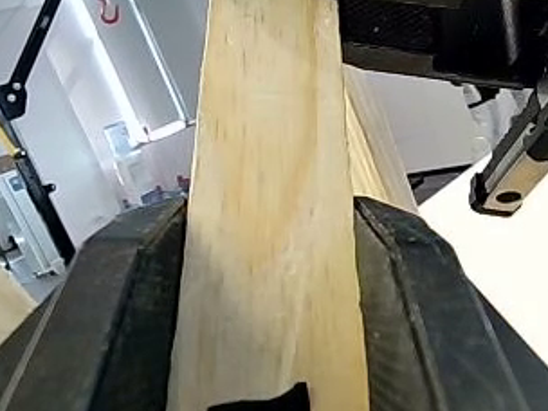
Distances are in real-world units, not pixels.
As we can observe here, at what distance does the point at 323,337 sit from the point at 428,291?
0.018 meters

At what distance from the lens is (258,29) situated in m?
0.103

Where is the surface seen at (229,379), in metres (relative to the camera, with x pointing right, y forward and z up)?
(-0.006, 0.073, -0.023)

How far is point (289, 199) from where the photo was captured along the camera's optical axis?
0.088 meters

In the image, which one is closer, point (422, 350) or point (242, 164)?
point (422, 350)

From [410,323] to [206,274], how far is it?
3.1 centimetres

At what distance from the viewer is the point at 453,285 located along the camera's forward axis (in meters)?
0.067

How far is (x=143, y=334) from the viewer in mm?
66

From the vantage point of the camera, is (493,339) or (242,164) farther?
(242,164)

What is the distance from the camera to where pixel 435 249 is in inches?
2.90

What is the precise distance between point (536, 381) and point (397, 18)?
8.9 centimetres

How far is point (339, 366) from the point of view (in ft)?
0.246

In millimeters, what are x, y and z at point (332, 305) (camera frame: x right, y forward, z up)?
(8, 79, -14)

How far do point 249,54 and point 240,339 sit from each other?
0.053 metres

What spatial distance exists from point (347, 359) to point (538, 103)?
0.266 ft

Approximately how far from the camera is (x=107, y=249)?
72mm

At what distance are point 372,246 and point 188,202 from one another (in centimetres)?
2.9

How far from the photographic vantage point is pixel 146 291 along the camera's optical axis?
0.068 m

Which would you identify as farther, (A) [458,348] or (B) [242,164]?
(B) [242,164]

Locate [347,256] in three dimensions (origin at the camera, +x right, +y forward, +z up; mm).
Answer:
(11, 84, -8)

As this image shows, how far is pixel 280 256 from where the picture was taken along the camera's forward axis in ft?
0.270
